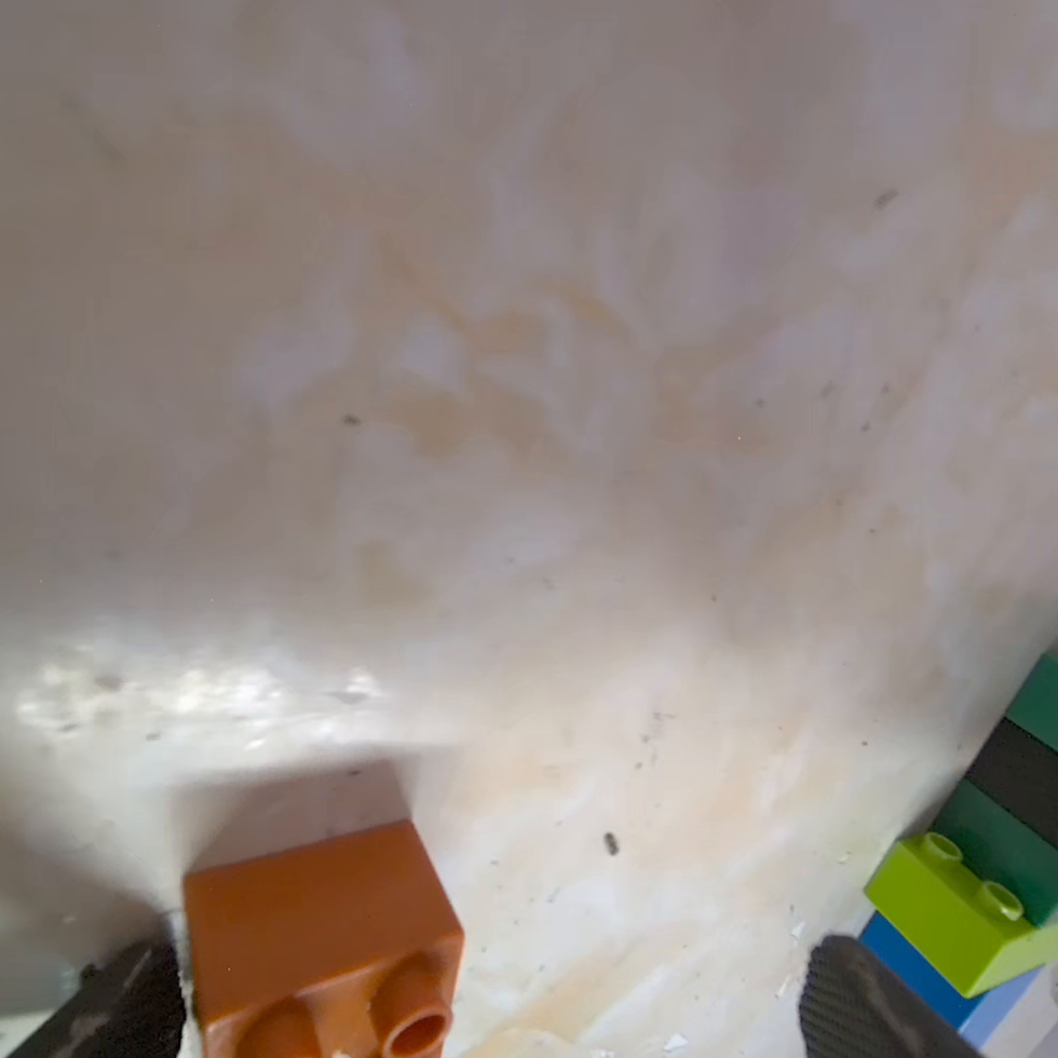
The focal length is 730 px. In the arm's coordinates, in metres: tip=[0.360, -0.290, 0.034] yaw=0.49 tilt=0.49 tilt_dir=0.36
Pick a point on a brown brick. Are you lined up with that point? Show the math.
Brown brick: pixel (325, 964)
Where the gripper would land: (474, 970)
Gap right in the image ≈ -0.019 m
Gap up in the image ≈ 0.011 m
Image right, in the arm's axes = (cos(yaw), sin(yaw)) = (cos(0.49), sin(0.49)) = (0.882, 0.471)
Image up, in the arm's axes = (-sin(yaw), cos(yaw)) = (-0.471, 0.882)
Move = gap right * image right + gap up * image up = -0.019 * (0.882, 0.471) + 0.011 * (-0.471, 0.882) = (-0.022, 0.001) m
Target = tip + move = (0.360, -0.290) + (-0.022, 0.001) = (0.338, -0.289) m
Distance to move = sqrt((-0.022)^2 + 0.001^2) = 0.022 m
Lined up (within 0.02 m)? 0.022 >= 0.02, so no
